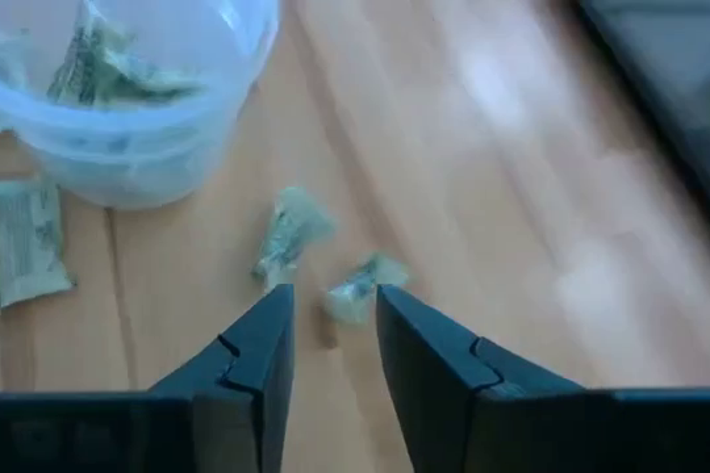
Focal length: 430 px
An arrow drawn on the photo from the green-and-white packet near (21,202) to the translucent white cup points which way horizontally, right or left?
right
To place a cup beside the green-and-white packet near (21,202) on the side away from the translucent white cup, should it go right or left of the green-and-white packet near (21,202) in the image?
left
